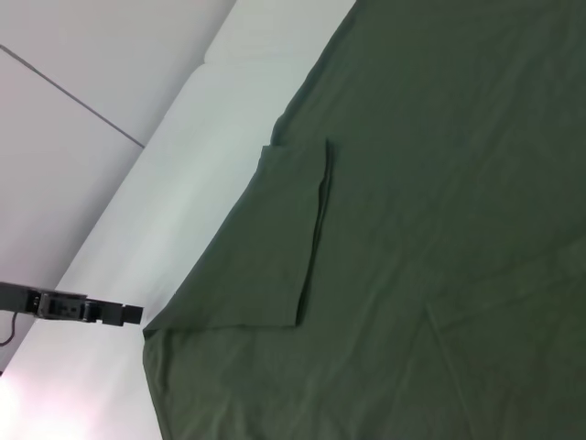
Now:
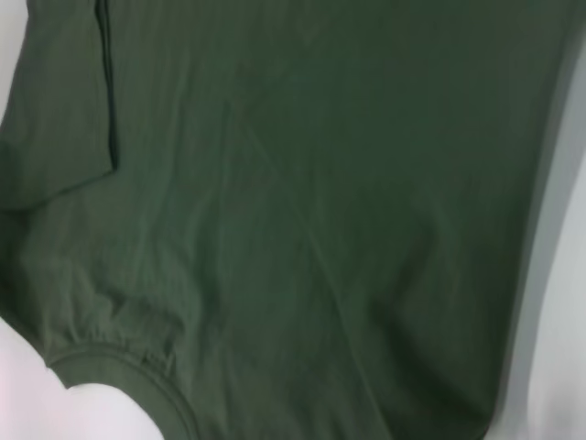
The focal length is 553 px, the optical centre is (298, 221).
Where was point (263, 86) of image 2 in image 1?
[466, 311]
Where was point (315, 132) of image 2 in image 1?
[513, 374]
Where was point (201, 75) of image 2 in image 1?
[405, 277]
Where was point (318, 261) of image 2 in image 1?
out of view
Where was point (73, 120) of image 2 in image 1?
[270, 269]
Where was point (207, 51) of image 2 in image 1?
[416, 260]
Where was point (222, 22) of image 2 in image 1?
[437, 241]
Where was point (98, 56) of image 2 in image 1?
[310, 225]
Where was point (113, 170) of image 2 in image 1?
[295, 326]
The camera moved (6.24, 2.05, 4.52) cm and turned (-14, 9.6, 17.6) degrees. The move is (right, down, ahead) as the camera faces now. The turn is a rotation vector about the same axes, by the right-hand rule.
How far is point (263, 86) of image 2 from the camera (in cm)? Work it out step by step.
Match in image 1: (466, 311)
Lens distortion: small
With the camera's turn undone = (466, 311) rotated by (14, -9.6, -17.6) degrees = (368, 137)
Parallax in x = 368 - 263 = 105 px
Pixels from centre = 368 - 298 = 70 px
Depth = (focal length · move right - pixels from centre · move ahead) / parallax = (553 · 6.24 - 70 · 4.52) / 105 = (3450.72 - 316.4) / 105 = 3134.32 / 105 = 29.9 cm
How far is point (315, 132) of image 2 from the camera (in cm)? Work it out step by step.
Match in image 1: (513, 374)
Lens distortion: small
With the camera's turn undone = (513, 374) rotated by (14, -9.6, -17.6) degrees = (422, 180)
Parallax in x = 422 - 315 = 107 px
Pixels from centre = 422 - 298 = 124 px
Depth = (focal length · move right - pixels from centre · move ahead) / parallax = (553 · 6.24 - 124 · 4.52) / 107 = (3450.72 - 560.48) / 107 = 2890.24 / 107 = 27.0 cm
